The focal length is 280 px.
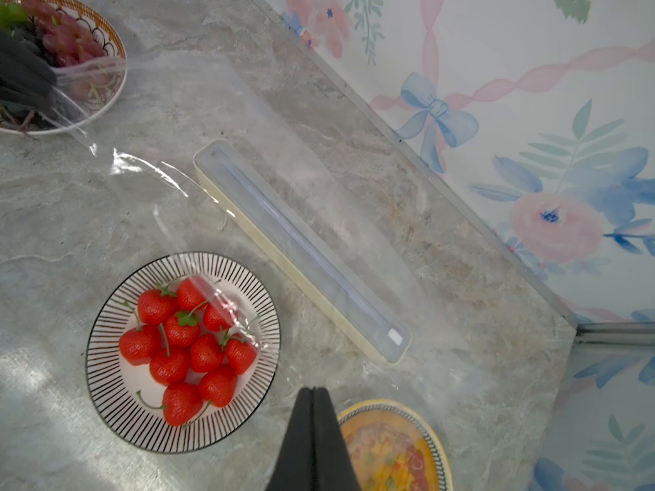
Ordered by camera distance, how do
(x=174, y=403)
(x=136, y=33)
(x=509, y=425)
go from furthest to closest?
(x=509, y=425)
(x=136, y=33)
(x=174, y=403)

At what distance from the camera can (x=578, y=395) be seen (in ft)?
1.718

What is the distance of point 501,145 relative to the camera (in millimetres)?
450

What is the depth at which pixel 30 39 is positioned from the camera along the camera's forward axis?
322mm

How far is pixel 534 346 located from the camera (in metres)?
0.520

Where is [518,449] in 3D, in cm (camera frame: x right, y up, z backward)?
(31.0, -31.0, -45.7)

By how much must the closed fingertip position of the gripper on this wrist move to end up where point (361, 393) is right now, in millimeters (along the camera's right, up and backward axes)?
(50, -147, -300)

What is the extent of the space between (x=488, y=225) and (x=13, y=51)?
2.087ft

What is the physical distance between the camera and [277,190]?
0.429 metres

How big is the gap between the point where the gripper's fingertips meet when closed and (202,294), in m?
0.275

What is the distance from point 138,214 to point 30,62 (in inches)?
12.03

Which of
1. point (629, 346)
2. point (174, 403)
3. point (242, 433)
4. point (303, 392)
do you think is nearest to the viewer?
point (303, 392)

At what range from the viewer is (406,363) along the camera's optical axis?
1.410 feet

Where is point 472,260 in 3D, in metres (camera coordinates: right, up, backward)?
(0.269, -0.025, -0.522)

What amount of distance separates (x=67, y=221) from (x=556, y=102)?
0.644 m

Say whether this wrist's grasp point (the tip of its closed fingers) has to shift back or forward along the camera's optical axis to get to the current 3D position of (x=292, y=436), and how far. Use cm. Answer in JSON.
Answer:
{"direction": "back", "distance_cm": 2.4}

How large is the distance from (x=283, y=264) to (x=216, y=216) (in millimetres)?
117

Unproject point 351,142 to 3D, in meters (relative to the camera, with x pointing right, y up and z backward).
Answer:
(0.041, 0.173, -0.497)

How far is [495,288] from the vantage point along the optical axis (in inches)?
20.63

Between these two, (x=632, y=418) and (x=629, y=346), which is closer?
(x=632, y=418)

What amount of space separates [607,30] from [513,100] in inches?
4.10

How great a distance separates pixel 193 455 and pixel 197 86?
47.8 centimetres

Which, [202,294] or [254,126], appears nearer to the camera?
[202,294]

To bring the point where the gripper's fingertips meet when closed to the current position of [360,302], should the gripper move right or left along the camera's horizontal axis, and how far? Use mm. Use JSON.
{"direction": "right", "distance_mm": 45}

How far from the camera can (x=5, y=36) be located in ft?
0.281

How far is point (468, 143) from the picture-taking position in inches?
18.91

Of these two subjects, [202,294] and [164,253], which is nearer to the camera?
[202,294]
